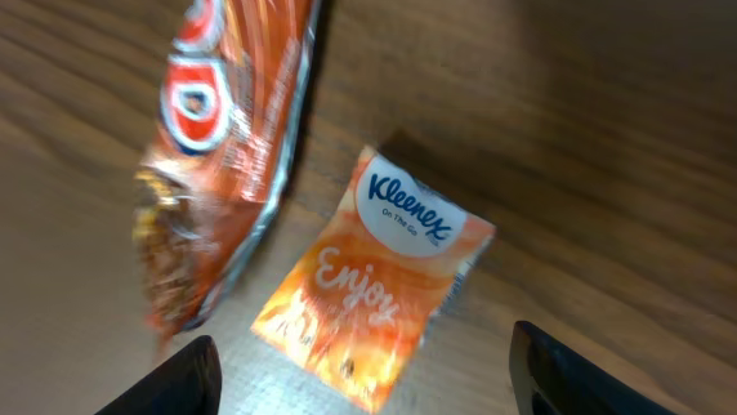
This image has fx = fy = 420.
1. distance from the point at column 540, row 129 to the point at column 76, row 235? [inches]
7.7in.
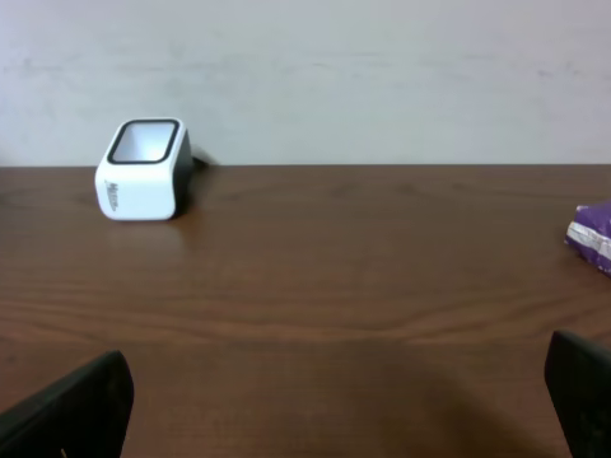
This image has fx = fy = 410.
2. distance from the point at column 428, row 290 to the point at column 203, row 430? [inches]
8.5in.
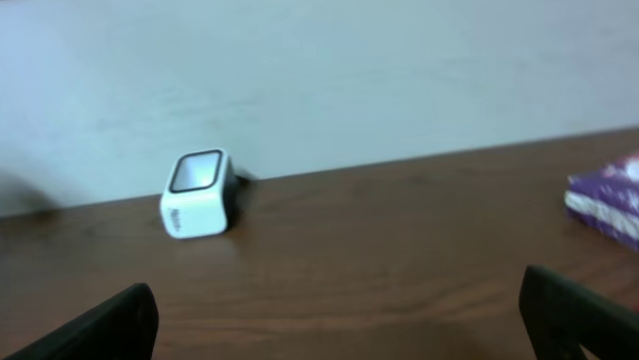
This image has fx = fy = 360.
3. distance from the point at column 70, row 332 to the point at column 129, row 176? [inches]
26.0in.
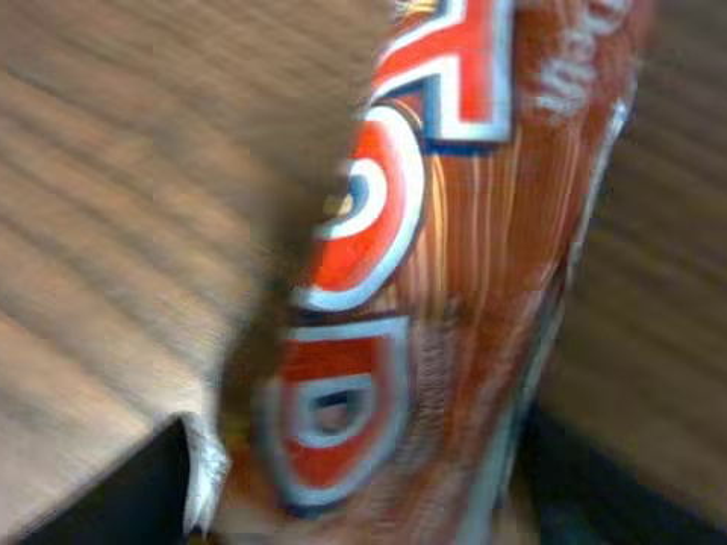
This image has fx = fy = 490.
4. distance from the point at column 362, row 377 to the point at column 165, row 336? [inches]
2.1in.
